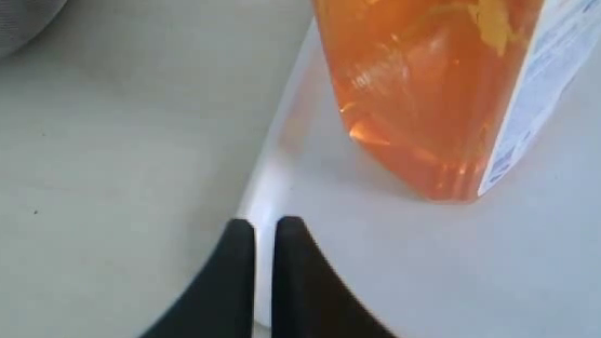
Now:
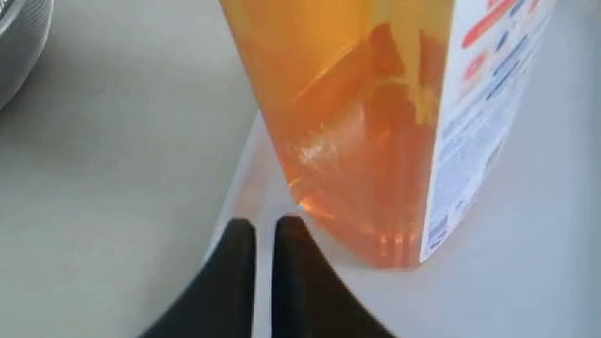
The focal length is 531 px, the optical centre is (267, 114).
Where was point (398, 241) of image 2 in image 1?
[460, 172]
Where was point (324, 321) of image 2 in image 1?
on the gripper
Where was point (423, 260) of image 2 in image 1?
[481, 193]
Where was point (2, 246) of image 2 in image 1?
[49, 166]
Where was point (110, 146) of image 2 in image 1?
[153, 70]
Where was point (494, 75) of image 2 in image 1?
out of view
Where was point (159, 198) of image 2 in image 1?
[203, 123]
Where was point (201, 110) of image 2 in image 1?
[246, 35]
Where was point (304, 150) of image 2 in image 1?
[361, 72]
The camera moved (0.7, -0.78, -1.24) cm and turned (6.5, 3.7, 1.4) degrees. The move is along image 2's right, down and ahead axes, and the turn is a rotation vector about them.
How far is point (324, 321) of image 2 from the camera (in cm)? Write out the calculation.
In image 1: it moves with the camera, so can't triangulate
Depth ≈ 7.8 cm
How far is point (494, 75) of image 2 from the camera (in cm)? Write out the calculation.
In image 1: out of view, so can't triangulate
Depth ≈ 14.6 cm
